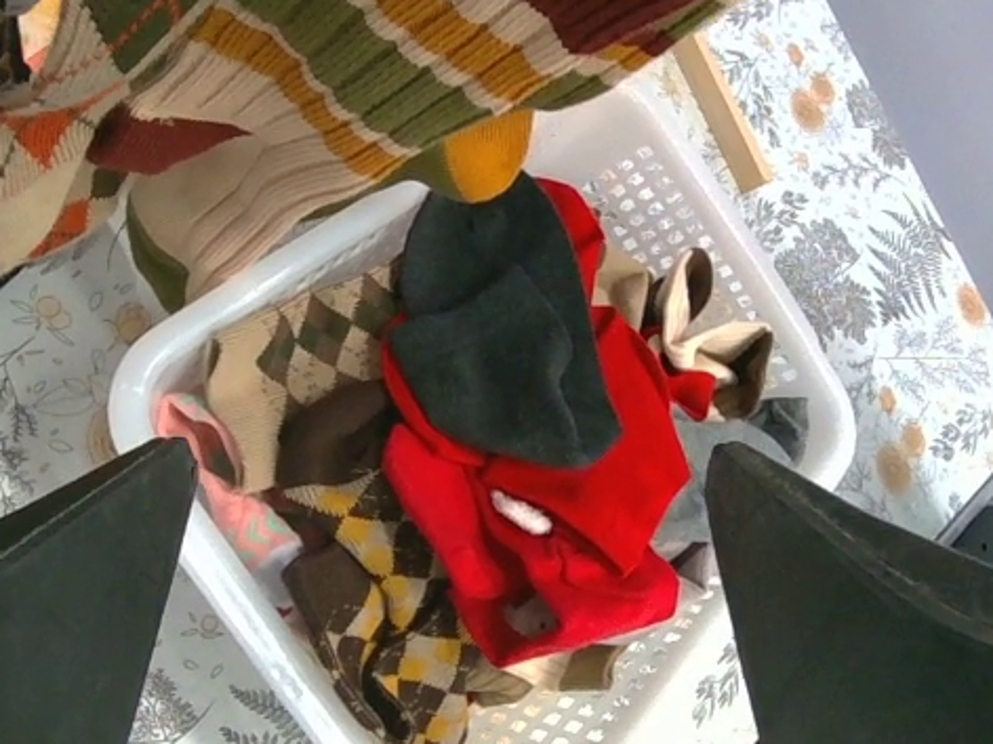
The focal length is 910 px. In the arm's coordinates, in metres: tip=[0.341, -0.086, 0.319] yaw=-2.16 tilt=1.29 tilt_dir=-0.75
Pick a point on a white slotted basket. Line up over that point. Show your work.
White slotted basket: at (609, 146)
Going straight down, the gripper lands at: (117, 596)
Gap right in the image ≈ 0.222 m
Gap up in the image ≈ 0.256 m
Image right, in the arm's axes = (cos(yaw), sin(yaw)) = (cos(-2.16), sin(-2.16)) = (-0.556, -0.831)
Image up, in the arm's axes = (-sin(yaw), cos(yaw)) = (0.831, -0.556)
Move = gap right * image right + gap up * image up = 0.222 * (-0.556, -0.831) + 0.256 * (0.831, -0.556) = (0.089, -0.327) m
New position = tip + move = (0.341, -0.086) + (0.089, -0.327) = (0.430, -0.413) m
Length of the move = sqrt(0.089^2 + (-0.327)^2) = 0.339 m
Lined up before the move (within 0.02 m)? 0.339 >= 0.02, so no
